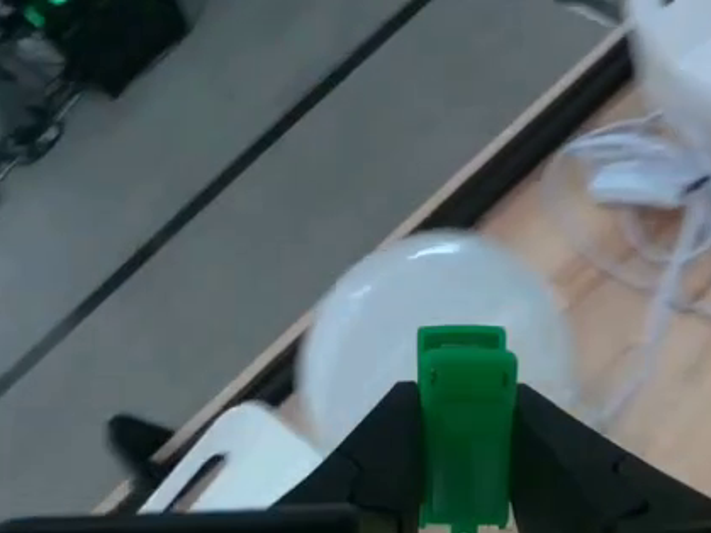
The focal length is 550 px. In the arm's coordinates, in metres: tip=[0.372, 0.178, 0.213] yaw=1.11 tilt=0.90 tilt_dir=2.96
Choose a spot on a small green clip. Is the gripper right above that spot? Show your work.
Small green clip: pixel (465, 423)
Going straight down, the gripper lands at: (471, 407)
Offset right in the image ≈ 0.003 m
Offset up in the image ≈ -0.009 m
Image right, in the arm's axes = (cos(yaw), sin(yaw)) = (cos(1.11), sin(1.11)) = (0.445, 0.896)
Image up, in the arm's axes = (-sin(yaw), cos(yaw)) = (-0.896, 0.445)
Move = offset right * image right + offset up * image up = 0.003 * (0.445, 0.896) + (-0.009) * (-0.896, 0.445) = (0.009, -0.001) m
Target = tip + move = (0.372, 0.178) + (0.009, -0.001) = (0.381, 0.177) m
Length of the move = sqrt(0.009^2 + (-0.001)^2) = 0.009 m
Lined up (within 0.02 m)? 0.009 < 0.02, so yes
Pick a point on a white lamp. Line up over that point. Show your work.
White lamp: pixel (367, 331)
Going straight down, the gripper lands at: (471, 407)
Offset right in the image ≈ -0.046 m
Offset up in the image ≈ 0.046 m
Image right, in the arm's axes = (cos(yaw), sin(yaw)) = (cos(1.11), sin(1.11)) = (0.445, 0.896)
Image up, in the arm's axes = (-sin(yaw), cos(yaw)) = (-0.896, 0.445)
Move = offset right * image right + offset up * image up = -0.046 * (0.445, 0.896) + 0.046 * (-0.896, 0.445) = (-0.062, -0.021) m
Target = tip + move = (0.372, 0.178) + (-0.062, -0.021) = (0.310, 0.157) m
Length of the move = sqrt((-0.062)^2 + (-0.021)^2) = 0.065 m
Lined up before moving (within 0.02 m)? 0.065 >= 0.02, so no
